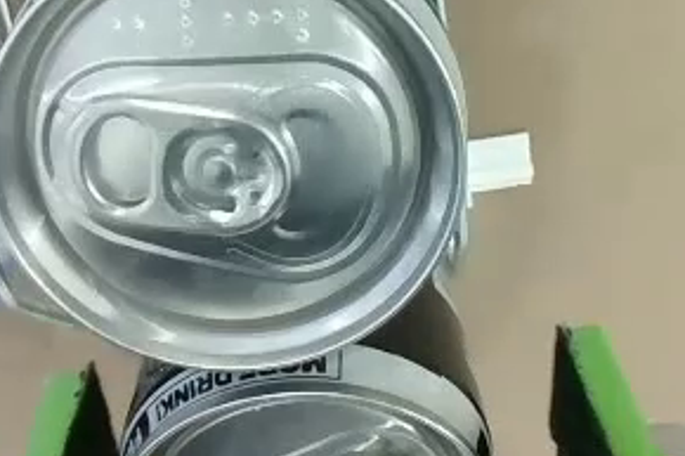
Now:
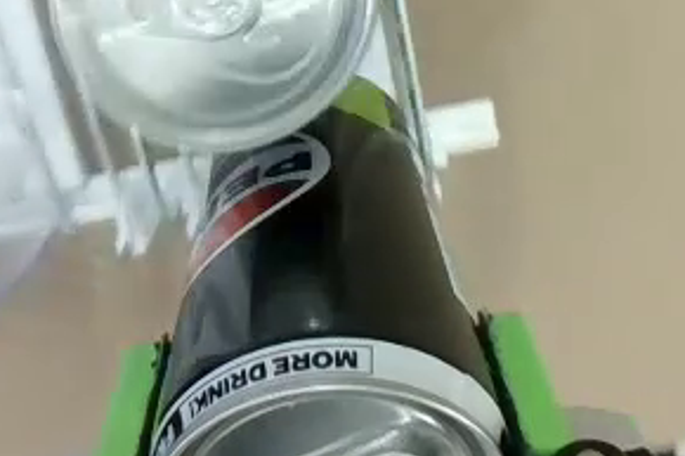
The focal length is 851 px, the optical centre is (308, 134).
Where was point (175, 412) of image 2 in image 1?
on the gripper
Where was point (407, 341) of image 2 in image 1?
on the gripper
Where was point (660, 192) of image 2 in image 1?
out of view
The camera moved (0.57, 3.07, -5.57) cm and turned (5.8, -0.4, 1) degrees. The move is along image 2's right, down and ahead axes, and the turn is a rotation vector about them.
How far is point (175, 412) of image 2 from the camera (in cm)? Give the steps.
In image 1: it moves with the camera, so can't triangulate
Depth ≈ 11.5 cm
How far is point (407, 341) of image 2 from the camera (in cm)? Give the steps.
In image 1: it moves with the camera, so can't triangulate
Depth ≈ 11.6 cm
